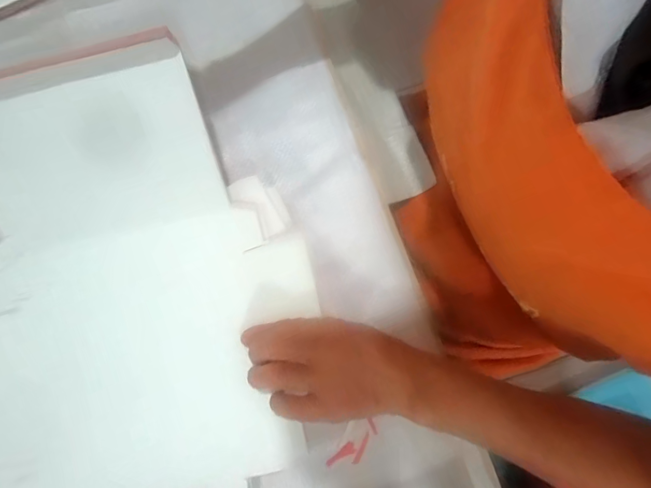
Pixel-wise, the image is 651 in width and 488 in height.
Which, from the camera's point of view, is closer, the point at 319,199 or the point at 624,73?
the point at 624,73

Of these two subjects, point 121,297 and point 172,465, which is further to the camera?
point 121,297

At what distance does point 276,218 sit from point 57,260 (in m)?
0.188

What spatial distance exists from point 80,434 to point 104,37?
381 mm

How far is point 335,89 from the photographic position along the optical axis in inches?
15.70

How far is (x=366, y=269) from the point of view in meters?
0.363

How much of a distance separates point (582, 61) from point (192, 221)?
289mm

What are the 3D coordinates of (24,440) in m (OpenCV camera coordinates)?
(-0.236, 0.154, 0.304)

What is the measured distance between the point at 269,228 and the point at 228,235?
3.5 cm

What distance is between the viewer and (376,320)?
353 mm

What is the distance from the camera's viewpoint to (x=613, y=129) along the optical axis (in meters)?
0.142

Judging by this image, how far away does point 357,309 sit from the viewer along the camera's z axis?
0.348m

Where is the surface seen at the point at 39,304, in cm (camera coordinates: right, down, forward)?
(-24.1, 5.1, 32.7)

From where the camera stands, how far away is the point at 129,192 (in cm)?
32.8

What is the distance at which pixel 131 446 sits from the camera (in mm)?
305

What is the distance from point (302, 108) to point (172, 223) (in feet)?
0.562

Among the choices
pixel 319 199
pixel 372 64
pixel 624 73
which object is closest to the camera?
pixel 624 73

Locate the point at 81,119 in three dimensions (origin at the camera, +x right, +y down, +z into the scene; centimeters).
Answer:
(-19.1, -9.7, 30.4)

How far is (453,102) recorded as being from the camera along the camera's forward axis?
0.871 ft

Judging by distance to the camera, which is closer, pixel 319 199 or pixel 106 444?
pixel 106 444

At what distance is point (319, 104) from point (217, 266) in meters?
0.191

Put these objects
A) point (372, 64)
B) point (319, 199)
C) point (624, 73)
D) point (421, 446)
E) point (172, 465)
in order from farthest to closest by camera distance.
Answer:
point (372, 64) > point (319, 199) > point (421, 446) > point (172, 465) > point (624, 73)

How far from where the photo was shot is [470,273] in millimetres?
376
